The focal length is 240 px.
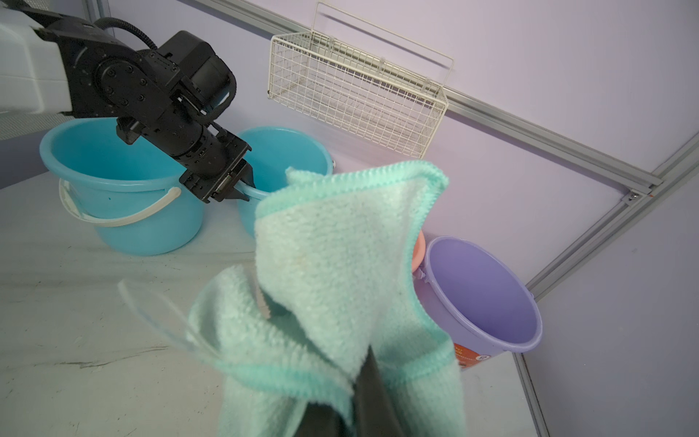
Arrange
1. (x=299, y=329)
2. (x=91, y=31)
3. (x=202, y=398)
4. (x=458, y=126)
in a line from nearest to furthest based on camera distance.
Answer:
(x=299, y=329) → (x=91, y=31) → (x=202, y=398) → (x=458, y=126)

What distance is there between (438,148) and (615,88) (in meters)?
0.286

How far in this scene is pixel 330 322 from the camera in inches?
2.58

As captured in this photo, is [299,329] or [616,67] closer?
[299,329]

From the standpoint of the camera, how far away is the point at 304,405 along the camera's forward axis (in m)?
0.060

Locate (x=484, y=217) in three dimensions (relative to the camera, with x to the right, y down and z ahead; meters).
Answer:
(0.334, 0.006, 0.589)

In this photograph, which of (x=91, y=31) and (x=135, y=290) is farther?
(x=135, y=290)

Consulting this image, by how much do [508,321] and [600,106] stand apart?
1.285 feet

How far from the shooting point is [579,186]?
1.645 feet

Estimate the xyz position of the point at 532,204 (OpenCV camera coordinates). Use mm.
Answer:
(416, -21, 544)

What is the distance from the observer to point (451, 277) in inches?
21.06

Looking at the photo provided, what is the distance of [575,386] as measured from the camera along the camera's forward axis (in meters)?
0.501

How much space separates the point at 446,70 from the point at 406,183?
472 millimetres

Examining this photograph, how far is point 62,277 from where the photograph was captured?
1.302 feet

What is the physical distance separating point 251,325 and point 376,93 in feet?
1.691

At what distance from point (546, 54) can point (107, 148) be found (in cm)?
76.7

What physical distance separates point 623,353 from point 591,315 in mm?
79

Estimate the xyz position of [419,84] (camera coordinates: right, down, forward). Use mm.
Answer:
(139, -228, 460)

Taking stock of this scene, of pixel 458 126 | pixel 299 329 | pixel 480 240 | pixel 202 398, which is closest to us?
pixel 299 329

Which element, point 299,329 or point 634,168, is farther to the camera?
point 634,168

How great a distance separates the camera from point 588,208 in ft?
1.704

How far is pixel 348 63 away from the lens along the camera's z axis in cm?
47.0

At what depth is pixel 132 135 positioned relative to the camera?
0.905 feet
